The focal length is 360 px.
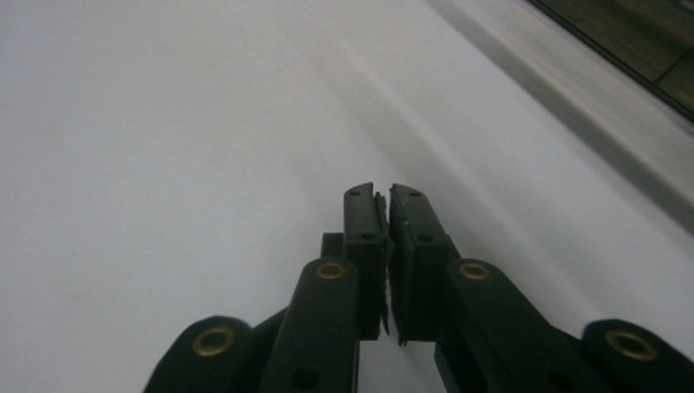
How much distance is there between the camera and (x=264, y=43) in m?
0.171

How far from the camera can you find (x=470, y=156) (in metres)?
0.140

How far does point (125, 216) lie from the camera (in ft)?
0.437

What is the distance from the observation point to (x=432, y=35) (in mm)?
170

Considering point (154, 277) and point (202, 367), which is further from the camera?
point (154, 277)

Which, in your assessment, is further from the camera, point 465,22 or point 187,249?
point 465,22

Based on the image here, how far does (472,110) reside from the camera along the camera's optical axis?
0.493 ft

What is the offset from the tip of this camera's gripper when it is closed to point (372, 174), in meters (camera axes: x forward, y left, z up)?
(0.026, -0.001, 0.015)

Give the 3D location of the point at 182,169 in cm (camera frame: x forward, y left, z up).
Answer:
(14.1, 6.5, 1.1)

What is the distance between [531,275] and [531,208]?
25mm

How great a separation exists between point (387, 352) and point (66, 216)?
0.420ft

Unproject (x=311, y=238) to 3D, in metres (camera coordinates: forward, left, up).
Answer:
(0.127, 0.012, -0.015)

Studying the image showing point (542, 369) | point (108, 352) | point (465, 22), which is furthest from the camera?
point (465, 22)

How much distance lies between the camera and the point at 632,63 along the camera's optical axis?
15.1cm

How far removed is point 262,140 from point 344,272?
0.092 meters

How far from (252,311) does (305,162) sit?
2.30 inches

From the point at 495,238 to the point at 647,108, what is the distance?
0.093 metres

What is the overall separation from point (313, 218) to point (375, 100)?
60 millimetres

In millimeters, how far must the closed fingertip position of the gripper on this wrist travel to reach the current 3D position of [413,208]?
25

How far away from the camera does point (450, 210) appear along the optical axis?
13.1 cm

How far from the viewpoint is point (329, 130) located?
0.148m

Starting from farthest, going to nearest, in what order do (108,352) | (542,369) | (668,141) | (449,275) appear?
1. (668,141)
2. (108,352)
3. (449,275)
4. (542,369)

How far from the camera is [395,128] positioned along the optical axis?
14.7cm

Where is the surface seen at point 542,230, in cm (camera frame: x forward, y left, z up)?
(12.7, -7.0, -1.2)

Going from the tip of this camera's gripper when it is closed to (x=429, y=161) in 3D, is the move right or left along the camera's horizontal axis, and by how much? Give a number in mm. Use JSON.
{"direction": "right", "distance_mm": 24}

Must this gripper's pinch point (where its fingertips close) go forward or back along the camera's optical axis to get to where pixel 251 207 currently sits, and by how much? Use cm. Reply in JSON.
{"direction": "forward", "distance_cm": 2.1}

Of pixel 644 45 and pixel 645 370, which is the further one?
pixel 644 45
